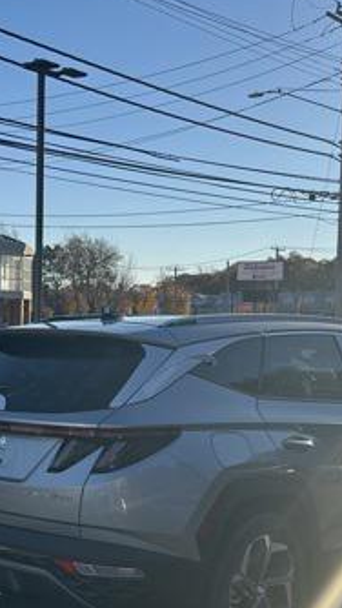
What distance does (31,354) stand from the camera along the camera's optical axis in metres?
4.82

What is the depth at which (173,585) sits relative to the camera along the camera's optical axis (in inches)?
163

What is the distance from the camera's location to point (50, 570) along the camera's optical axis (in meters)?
4.17

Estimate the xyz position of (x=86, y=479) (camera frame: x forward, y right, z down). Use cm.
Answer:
(414, -37, 77)

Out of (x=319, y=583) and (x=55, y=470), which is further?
(x=319, y=583)

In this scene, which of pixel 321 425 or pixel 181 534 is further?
pixel 321 425

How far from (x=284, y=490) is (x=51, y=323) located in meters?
1.53

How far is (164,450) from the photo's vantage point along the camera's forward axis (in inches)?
166

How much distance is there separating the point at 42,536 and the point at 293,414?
146 cm

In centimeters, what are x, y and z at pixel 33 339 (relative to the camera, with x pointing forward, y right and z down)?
(486, -70, 18)

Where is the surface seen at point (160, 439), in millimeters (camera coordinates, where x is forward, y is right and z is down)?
(4226, -45, 608)

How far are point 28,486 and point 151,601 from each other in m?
0.76

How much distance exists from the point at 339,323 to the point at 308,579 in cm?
160

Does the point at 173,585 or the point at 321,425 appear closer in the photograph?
the point at 173,585

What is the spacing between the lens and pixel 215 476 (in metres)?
4.33

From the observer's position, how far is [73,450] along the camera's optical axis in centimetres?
422

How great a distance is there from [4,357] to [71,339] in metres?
0.47

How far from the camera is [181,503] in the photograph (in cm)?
420

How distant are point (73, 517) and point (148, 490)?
35 centimetres

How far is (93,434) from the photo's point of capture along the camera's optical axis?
4.17m

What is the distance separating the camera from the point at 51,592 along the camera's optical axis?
4195mm
